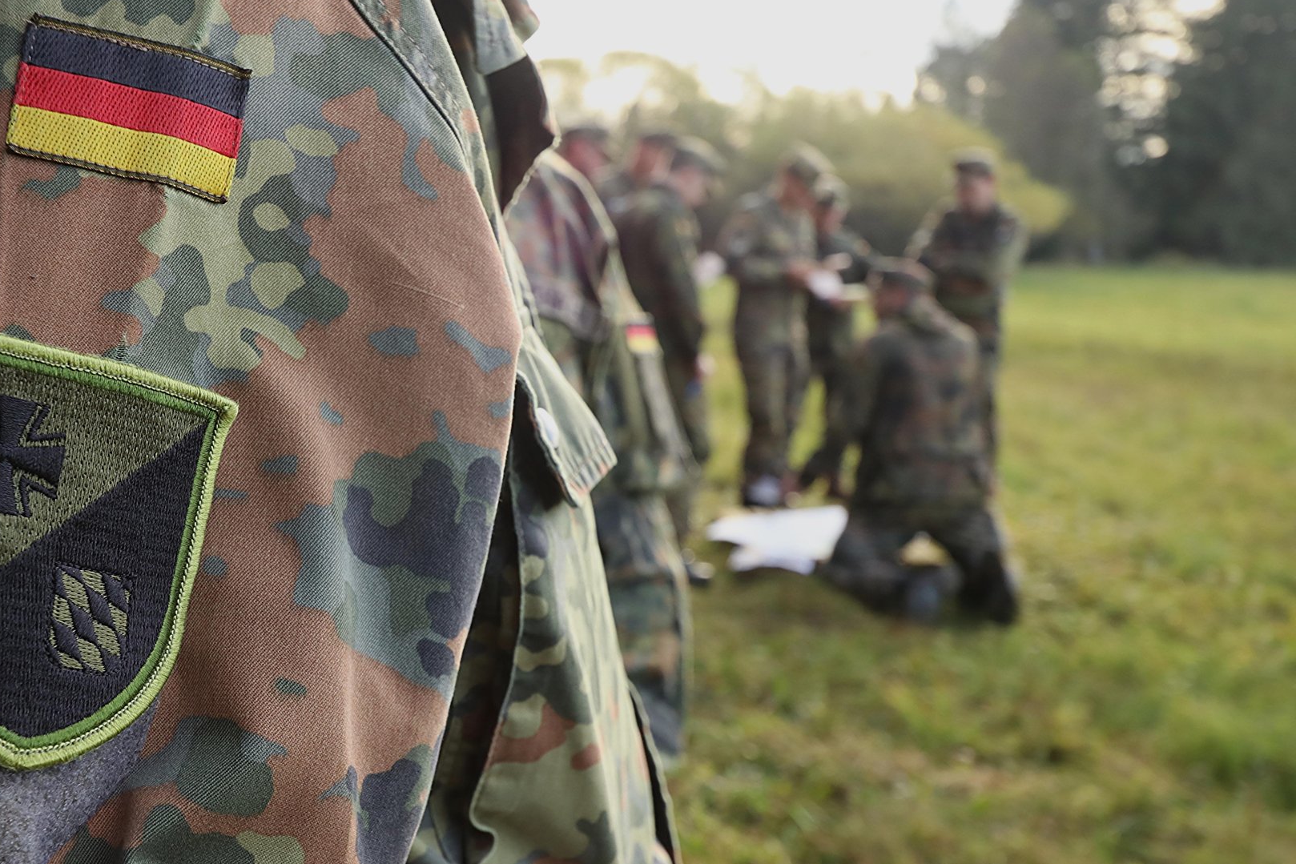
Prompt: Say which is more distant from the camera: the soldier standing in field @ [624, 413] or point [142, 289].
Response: The soldier standing in field @ [624, 413]

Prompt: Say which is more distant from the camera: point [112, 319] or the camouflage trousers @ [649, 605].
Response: The camouflage trousers @ [649, 605]

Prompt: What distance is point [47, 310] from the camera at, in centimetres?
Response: Roughly 207.2 cm

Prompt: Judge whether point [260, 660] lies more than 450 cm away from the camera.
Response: No

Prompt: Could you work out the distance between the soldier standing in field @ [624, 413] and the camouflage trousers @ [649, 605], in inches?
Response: Roughly 17.8 in

